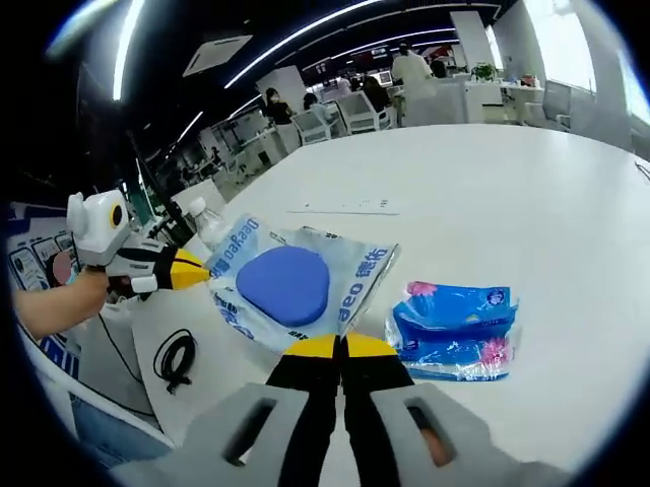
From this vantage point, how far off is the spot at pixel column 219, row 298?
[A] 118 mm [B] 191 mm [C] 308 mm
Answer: B
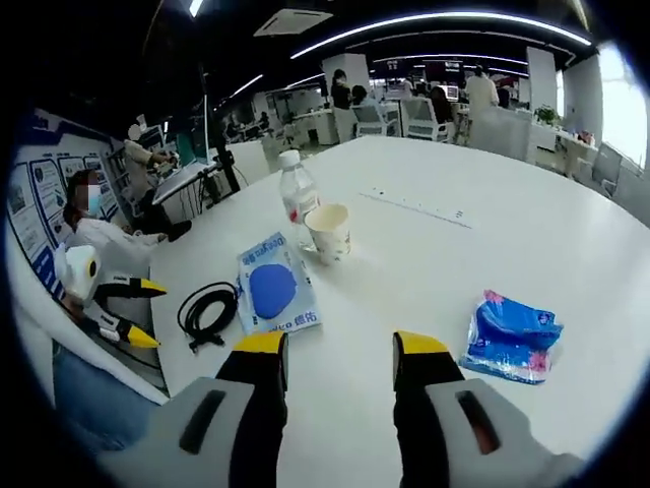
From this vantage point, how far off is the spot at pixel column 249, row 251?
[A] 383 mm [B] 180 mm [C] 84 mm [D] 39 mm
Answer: A
